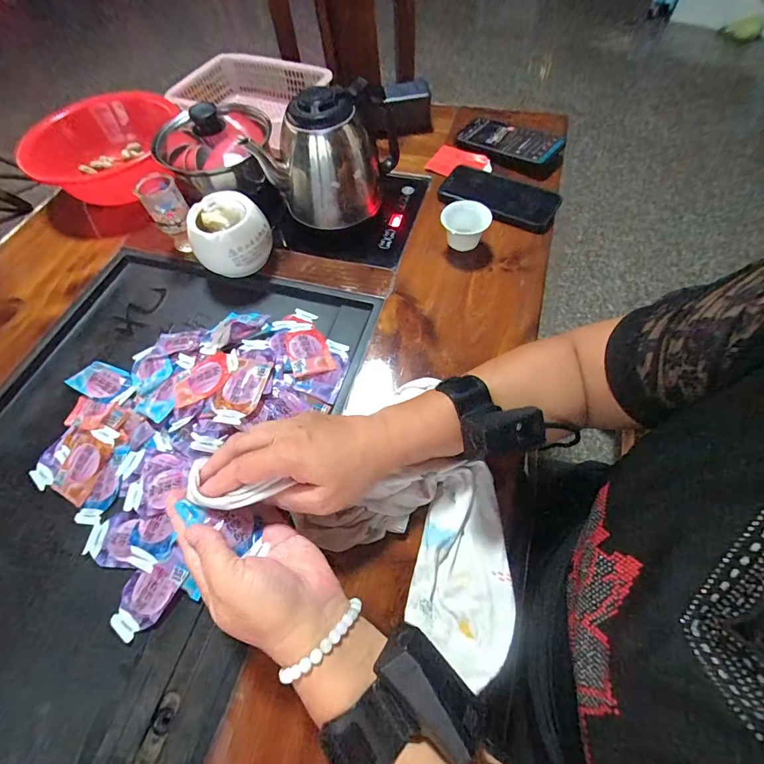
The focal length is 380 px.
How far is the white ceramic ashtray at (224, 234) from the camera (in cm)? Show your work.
Edge pixels: (229, 190), (229, 278)
Actual size ~ 11.2 cm
Size in pixels = 278 - 190 = 88 px
Distance = focal length * actual size / size in pixels = 380 * 11.2 / 88 = 48.4 cm
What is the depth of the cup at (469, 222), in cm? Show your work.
Edge pixels: (440, 219), (492, 219)
Actual size ~ 6.8 cm
Size in pixels = 492 - 440 = 52 px
Distance = focal length * actual size / size in pixels = 380 * 6.8 / 52 = 49.7 cm
